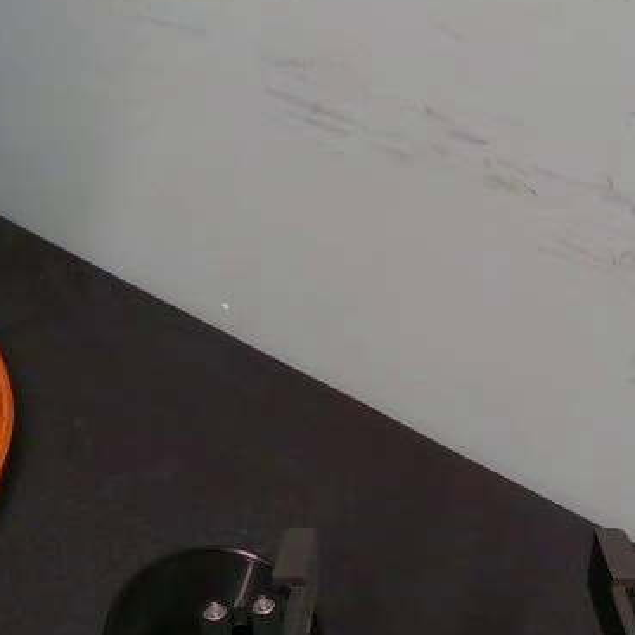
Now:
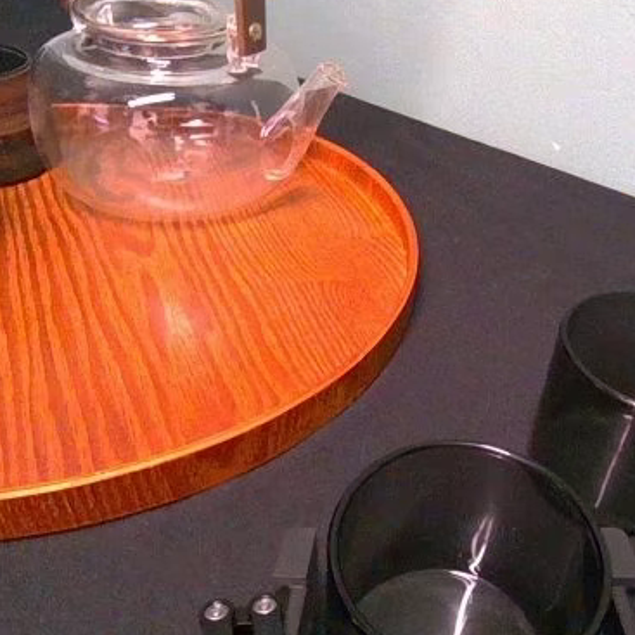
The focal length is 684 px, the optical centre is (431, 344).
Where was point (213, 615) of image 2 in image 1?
on the gripper
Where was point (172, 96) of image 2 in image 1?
out of view
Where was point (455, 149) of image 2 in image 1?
[114, 299]
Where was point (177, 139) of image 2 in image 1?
out of view
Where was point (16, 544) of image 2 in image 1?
out of view
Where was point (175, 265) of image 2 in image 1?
out of view
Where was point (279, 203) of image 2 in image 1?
out of view
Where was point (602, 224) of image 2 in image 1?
[256, 403]
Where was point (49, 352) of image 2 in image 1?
out of view
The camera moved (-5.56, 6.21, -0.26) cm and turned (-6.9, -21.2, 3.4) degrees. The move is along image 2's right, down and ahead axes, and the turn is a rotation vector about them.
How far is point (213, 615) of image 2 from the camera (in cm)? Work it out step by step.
In image 1: it moves with the camera, so can't triangulate
Depth ≈ 14.8 cm
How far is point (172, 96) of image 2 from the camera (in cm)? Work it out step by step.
In image 1: out of view, so can't triangulate
Depth ≈ 32.9 cm
